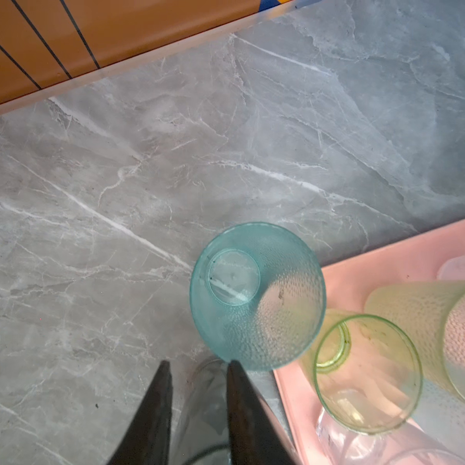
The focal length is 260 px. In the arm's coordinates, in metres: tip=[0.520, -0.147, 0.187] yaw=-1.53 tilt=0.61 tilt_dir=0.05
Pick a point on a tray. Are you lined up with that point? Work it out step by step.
Tray: pixel (409, 260)
Where the gripper would land if lowered vertically: (202, 336)
Error right in the picture ~ 0.207 m
Error up in the picture ~ 0.042 m
Picture right, in the arm's axes = (cos(yaw), sin(yaw)) = (cos(-1.53), sin(-1.53)) = (0.041, -0.999)
Picture up, in the arm's axes = (-sin(yaw), cos(yaw)) = (0.999, 0.041)
Move = error right * picture right + error up * picture up = 0.207 * (0.041, -0.999) + 0.042 * (0.999, 0.041) = (0.050, -0.205) m
Goal = tip + move = (0.520, -0.147) + (0.050, -0.205) = (0.570, -0.352) m
Length of the move = sqrt(0.050**2 + (-0.205)**2) = 0.211 m
Lined up (within 0.02 m)? 0.211 >= 0.02, so no
